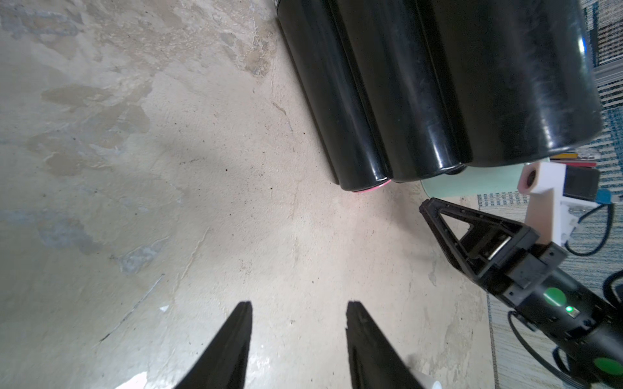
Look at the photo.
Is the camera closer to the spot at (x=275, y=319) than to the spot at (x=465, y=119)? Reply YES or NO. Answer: NO.
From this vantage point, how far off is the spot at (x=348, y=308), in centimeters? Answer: 9.4
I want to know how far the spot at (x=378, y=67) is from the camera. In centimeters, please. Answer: 17.2
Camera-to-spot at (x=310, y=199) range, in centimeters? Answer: 22.5
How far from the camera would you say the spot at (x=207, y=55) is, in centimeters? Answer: 17.9
